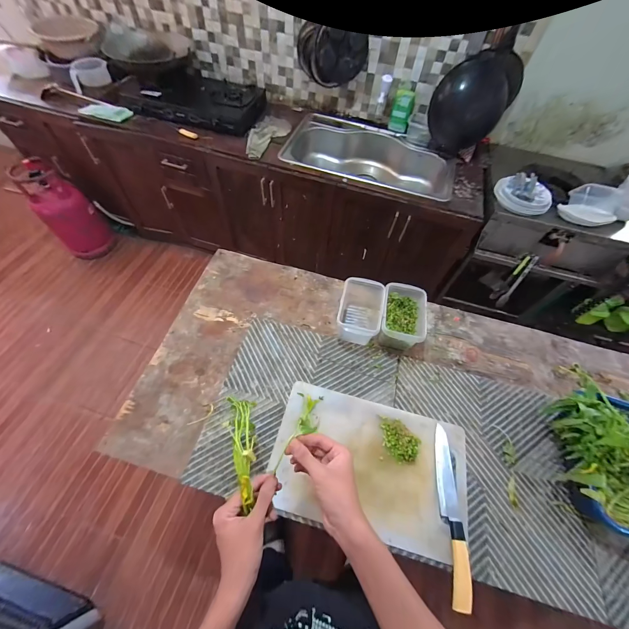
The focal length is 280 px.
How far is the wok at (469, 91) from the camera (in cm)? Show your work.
Edges: (519, 25), (438, 151)
Real size parallel to the image plane ~ 67.4 cm
Size in pixels = sqrt((519 - 438)**2 + (151 - 25)**2) = 150 px
Depth = focal length * real size / size in pixels = 280 * 67.4 / 150 = 125.8 cm
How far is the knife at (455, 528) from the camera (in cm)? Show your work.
Edges: (439, 424), (464, 614)
Real size parallel to the image plane ~ 37.2 cm
Size in pixels = sqrt((464 - 439)**2 + (614 - 424)**2) = 192 px
Depth = focal length * real size / size in pixels = 280 * 37.2 / 192 = 54.2 cm
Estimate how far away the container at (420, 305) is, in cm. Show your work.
Edges: (402, 283), (402, 350)
Real size parallel to the image plane ~ 17.2 cm
Size in pixels = 350 - 283 = 67 px
Depth = focal length * real size / size in pixels = 280 * 17.2 / 67 = 71.9 cm
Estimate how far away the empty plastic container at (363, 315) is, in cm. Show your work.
Edges: (368, 279), (354, 343)
Real size parallel to the image plane ~ 17.1 cm
Size in pixels = sqrt((368 - 354)**2 + (343 - 279)**2) = 66 px
Depth = focal length * real size / size in pixels = 280 * 17.1 / 66 = 72.5 cm
